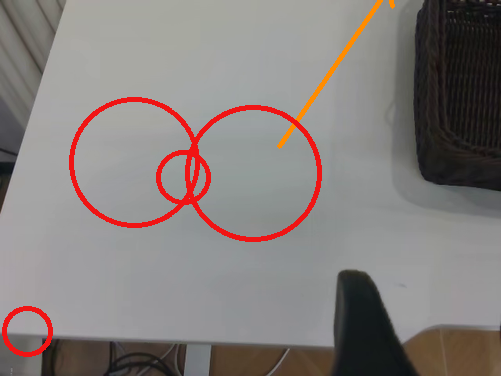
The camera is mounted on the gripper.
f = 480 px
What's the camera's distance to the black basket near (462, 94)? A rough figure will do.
Roughly 568 mm

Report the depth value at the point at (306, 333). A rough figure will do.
Roughly 452 mm

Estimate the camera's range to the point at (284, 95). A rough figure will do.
Roughly 578 mm

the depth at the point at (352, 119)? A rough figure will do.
Roughly 561 mm

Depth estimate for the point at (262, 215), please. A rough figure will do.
Roughly 508 mm

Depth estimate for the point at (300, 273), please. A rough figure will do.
Roughly 479 mm

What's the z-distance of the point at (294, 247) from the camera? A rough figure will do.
Roughly 491 mm

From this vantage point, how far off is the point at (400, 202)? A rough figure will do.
Roughly 513 mm

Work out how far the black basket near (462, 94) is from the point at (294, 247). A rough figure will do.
Roughly 277 mm

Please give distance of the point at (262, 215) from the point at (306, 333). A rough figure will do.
Roughly 128 mm

